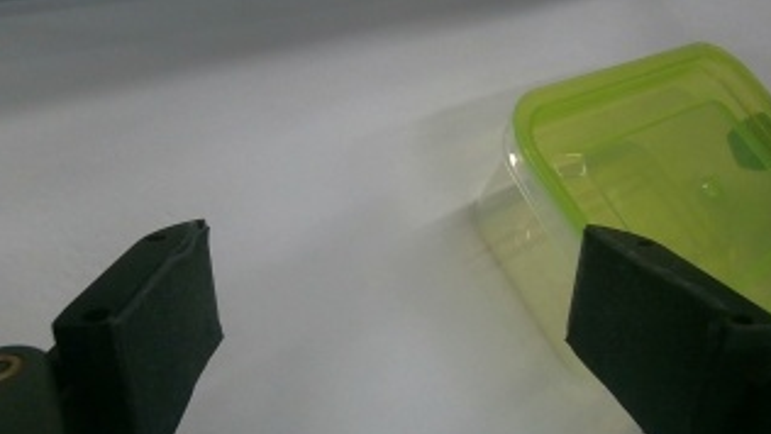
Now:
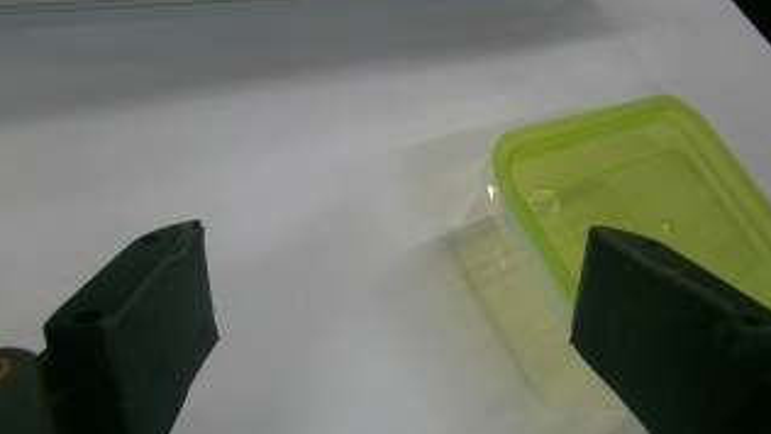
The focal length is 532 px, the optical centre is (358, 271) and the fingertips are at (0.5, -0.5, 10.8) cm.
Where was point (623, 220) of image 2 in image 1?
[657, 183]
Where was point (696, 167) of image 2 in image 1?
[737, 120]
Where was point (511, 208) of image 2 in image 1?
[535, 175]
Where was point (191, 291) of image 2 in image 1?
[196, 290]
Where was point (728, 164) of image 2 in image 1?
out of view
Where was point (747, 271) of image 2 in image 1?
out of view
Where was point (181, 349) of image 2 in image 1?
[187, 348]
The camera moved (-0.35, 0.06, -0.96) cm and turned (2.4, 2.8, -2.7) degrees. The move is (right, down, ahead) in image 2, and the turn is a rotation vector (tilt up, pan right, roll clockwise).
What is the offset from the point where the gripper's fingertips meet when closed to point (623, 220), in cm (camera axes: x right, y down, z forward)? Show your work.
Match in image 1: (657, 183)
Lens distortion: small
Without the rotation = (657, 183) rotated by (-2.4, -2.8, 2.7) degrees = (625, 221)
Parallax in x = 625 − 623 = 2 px, too small to triangulate
Estimated depth ≈ 20.2 cm
Right of the camera = (x − centre x) × depth ÷ focal length = (623 − 358) × 20.2 ÷ 532 = 10.1 cm
Down from the camera = (y − centre y) × depth ÷ focal length = (220 − 271) × 20.2 ÷ 532 = -1.9 cm
From the fingertips = (right, down, depth) − fingertips = (10.1, -1.9, 20.2) − (0.5, -0.5, 10.8) = (9.6, -1.4, 9.4) cm
Between the fingers? no
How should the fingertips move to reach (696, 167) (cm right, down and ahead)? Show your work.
Match in image 1: (737, 120)
Lens distortion: small
Without the rotation = (737, 120) rotated by (-2.4, -2.8, 2.7) degrees = (701, 165)
Parallax in x = 701 − 696 = 5 px, too small to triangulate
Estimated depth ≈ 23.9 cm
Right of the camera = (x − centre x) × depth ÷ focal length = (696 − 358) × 23.9 ÷ 532 = 15.2 cm
Down from the camera = (y − centre y) × depth ÷ focal length = (167 − 271) × 23.9 ÷ 532 = -4.7 cm
From the fingertips = (right, down, depth) − fingertips = (15.2, -4.7, 23.9) − (0.5, -0.5, 10.8) = (14.7, -4.2, 13.1) cm
Between the fingers? no
